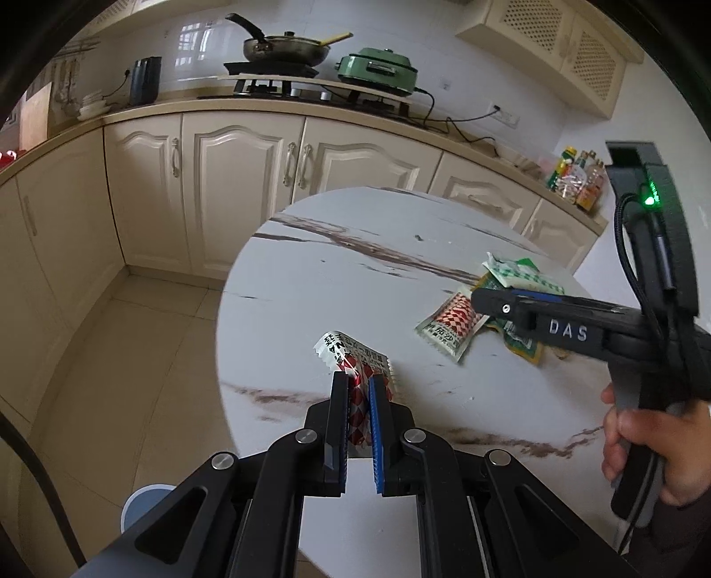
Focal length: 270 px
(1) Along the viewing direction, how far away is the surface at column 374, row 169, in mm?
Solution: Roughly 793 mm from the viewpoint.
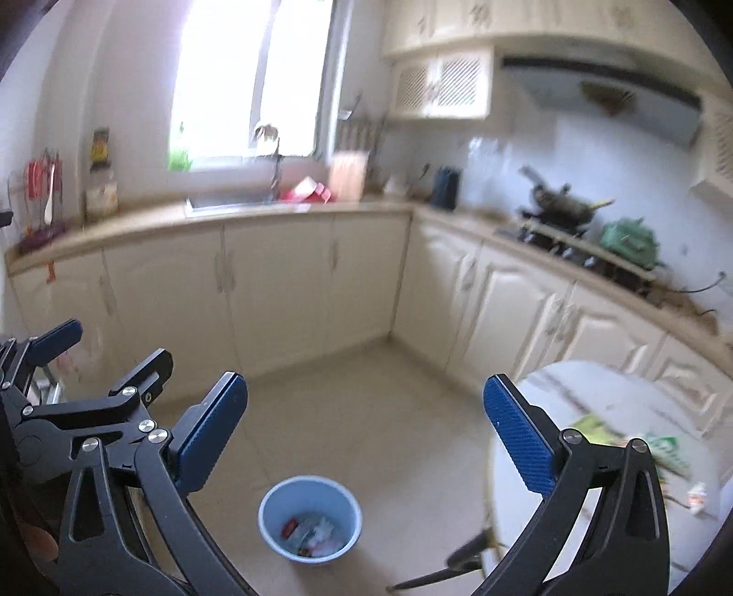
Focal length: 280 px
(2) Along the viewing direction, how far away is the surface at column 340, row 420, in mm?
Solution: Roughly 1036 mm from the viewpoint.
